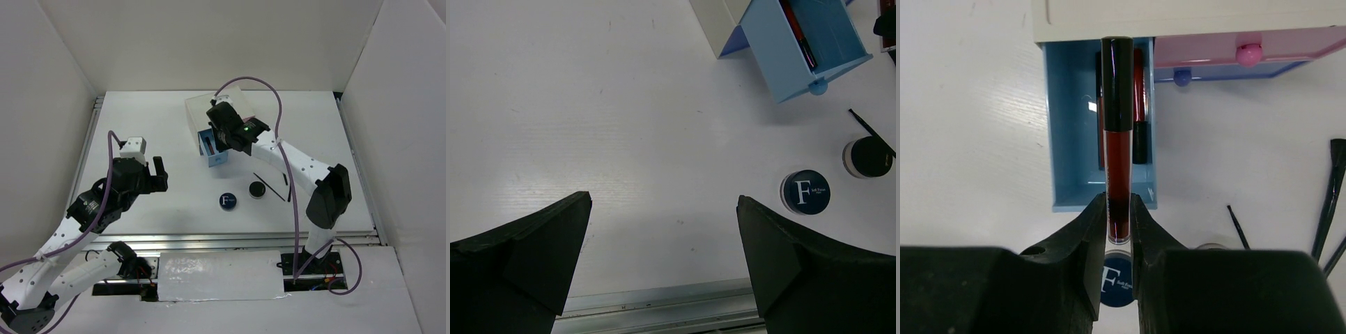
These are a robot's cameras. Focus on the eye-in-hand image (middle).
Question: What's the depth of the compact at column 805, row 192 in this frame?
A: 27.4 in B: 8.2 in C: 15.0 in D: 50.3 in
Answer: C: 15.0 in

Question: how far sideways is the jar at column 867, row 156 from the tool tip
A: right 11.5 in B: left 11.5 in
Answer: A: right 11.5 in

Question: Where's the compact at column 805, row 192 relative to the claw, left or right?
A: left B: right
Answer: B: right

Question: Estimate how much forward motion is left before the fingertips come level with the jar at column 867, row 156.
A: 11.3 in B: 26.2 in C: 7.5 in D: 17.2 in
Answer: C: 7.5 in

